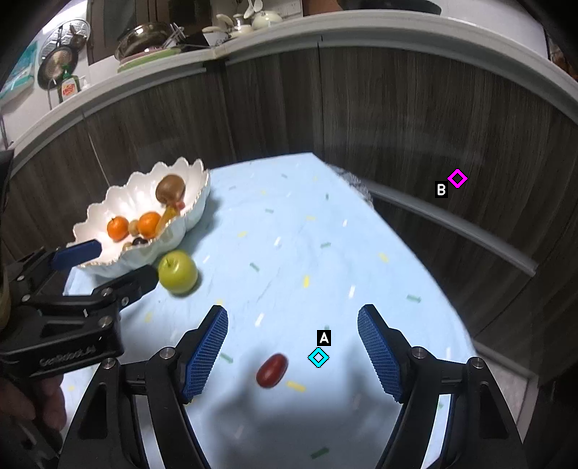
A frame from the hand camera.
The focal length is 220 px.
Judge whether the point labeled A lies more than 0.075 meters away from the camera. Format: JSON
{"result": true}
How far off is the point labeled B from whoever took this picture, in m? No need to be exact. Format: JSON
{"result_m": 0.32}
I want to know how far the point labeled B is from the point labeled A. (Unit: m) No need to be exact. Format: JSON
{"result_m": 0.39}
